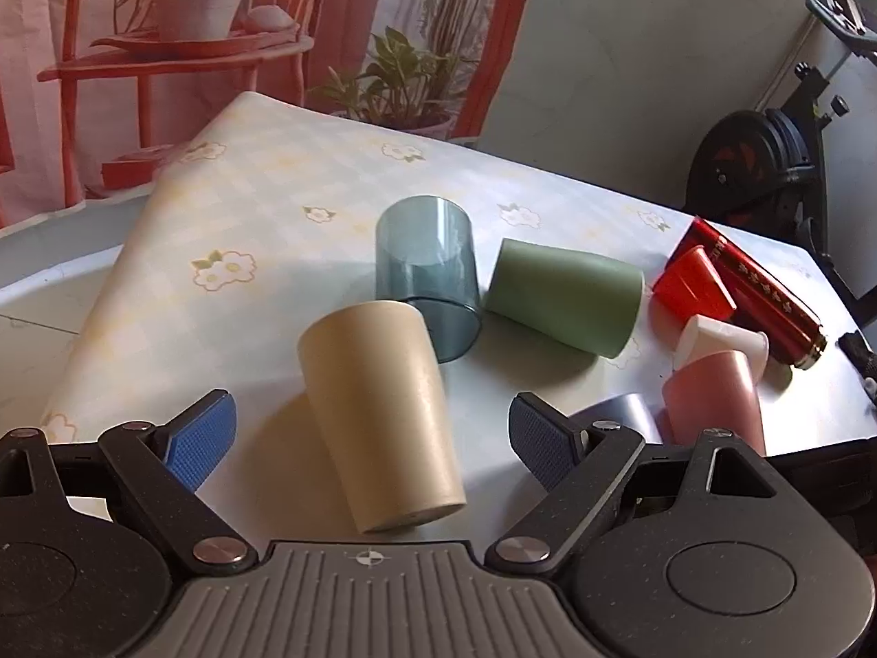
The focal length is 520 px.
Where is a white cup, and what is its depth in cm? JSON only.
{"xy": [703, 338], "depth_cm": 33.4}
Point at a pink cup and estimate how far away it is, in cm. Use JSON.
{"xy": [711, 390], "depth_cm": 27.9}
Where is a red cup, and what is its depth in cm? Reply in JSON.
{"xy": [691, 288], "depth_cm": 38.5}
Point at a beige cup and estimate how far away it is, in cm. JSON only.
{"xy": [367, 357], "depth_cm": 24.1}
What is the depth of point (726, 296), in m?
0.371
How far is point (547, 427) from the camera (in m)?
0.116
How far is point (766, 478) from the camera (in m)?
0.067
